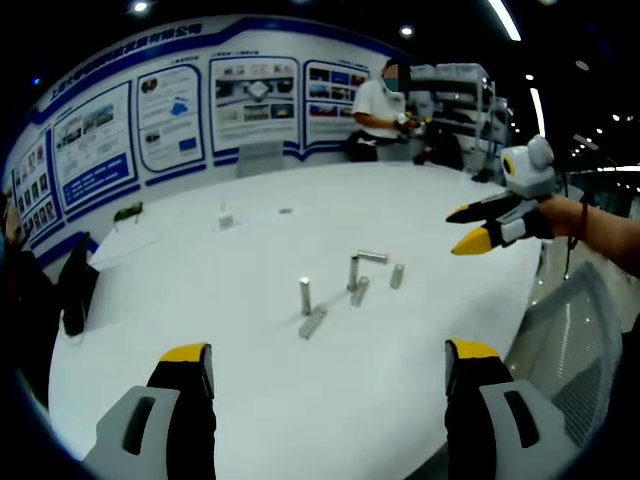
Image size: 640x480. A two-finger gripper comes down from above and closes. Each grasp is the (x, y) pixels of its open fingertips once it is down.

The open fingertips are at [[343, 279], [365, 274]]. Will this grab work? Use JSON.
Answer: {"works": true}

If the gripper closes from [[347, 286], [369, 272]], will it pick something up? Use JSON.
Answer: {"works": true}

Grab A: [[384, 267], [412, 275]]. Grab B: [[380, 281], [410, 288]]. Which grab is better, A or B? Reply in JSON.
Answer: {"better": "A", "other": "slips"}

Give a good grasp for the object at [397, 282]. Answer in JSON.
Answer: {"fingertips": [[386, 273], [407, 279]]}

